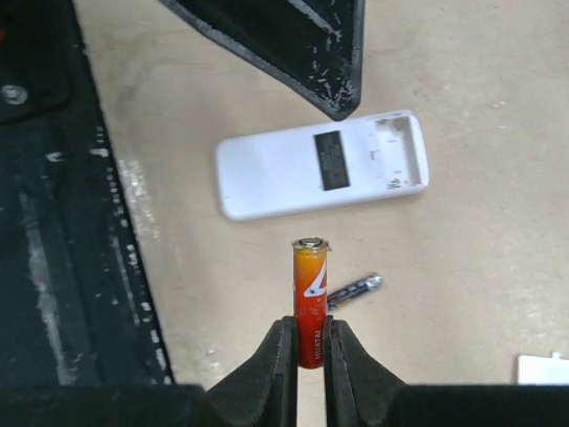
dist the surface at (229, 237) to the surface at (165, 60) (inches)? No need to be exact.
Answer:
about 5 in
camera to the surface at (378, 2) distance pls
Measure in inches. No need to be exact.
Answer:
about 12 in
what depth is the surface at (172, 291) at
Measure in inches. No need to be exact.
Answer:
about 12 in
How far away does the surface at (195, 381) sit from the point where this was shot (inches)? No need to be exact.
Answer:
about 12 in
